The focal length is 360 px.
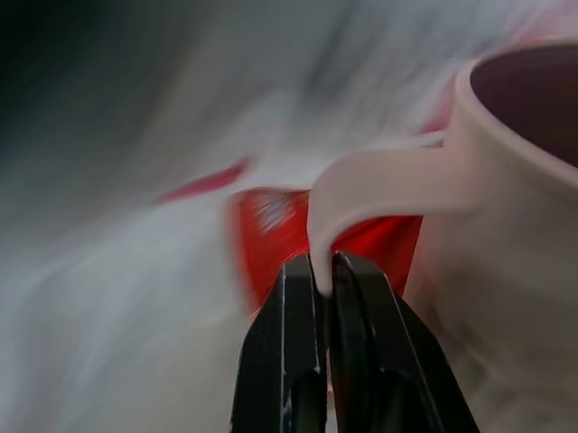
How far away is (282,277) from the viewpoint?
77 millimetres

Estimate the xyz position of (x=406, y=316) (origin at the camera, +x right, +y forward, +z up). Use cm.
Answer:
(2.4, 6.8, -1.9)

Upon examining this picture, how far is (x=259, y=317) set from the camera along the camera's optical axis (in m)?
0.07

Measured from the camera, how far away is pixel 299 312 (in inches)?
2.66

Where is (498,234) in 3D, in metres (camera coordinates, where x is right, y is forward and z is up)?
(0.046, 0.075, -0.004)

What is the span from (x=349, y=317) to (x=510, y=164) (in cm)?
4.3

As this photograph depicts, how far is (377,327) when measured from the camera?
6.5 cm

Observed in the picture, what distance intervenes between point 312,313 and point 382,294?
0.01m

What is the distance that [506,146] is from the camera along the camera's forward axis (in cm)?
6.7

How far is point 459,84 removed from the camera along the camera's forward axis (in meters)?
0.08

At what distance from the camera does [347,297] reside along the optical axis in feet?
0.24

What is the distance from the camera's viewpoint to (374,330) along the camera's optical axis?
6.5 cm

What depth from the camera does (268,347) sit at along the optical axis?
0.208 ft

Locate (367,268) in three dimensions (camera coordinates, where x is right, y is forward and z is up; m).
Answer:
(0.018, 0.077, -0.011)

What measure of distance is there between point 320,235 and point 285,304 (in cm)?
1.9
